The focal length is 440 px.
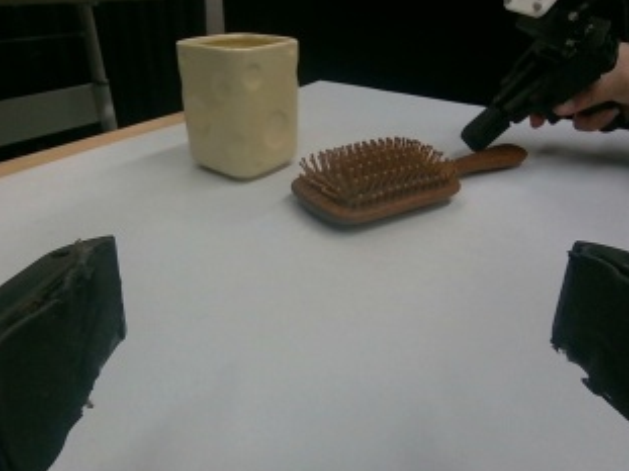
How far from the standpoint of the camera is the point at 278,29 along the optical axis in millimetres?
1495

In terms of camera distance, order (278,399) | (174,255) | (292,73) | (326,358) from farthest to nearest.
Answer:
(292,73) → (174,255) → (326,358) → (278,399)

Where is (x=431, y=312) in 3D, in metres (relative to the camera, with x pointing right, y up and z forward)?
(0.065, -0.043, 0.247)

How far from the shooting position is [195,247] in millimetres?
297

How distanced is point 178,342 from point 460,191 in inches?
10.64

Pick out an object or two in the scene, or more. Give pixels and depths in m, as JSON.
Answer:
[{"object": "wooden hairbrush", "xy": [381, 178], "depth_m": 0.339}, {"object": "cream square cup", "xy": [239, 104], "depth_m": 0.347}]

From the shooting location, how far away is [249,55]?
1.089 feet

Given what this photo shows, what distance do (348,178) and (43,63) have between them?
190.3 cm

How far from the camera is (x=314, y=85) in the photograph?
0.695 meters

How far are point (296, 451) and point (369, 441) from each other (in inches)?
1.17

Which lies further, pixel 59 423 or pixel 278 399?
pixel 278 399

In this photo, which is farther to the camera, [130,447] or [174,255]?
[174,255]

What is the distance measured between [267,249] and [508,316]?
0.500ft

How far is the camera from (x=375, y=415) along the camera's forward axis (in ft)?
0.617

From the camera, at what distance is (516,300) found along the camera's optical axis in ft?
0.850

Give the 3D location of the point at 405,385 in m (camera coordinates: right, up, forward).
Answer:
(0.042, -0.069, 0.203)

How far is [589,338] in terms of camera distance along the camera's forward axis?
8.2 centimetres

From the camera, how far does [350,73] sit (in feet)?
4.661
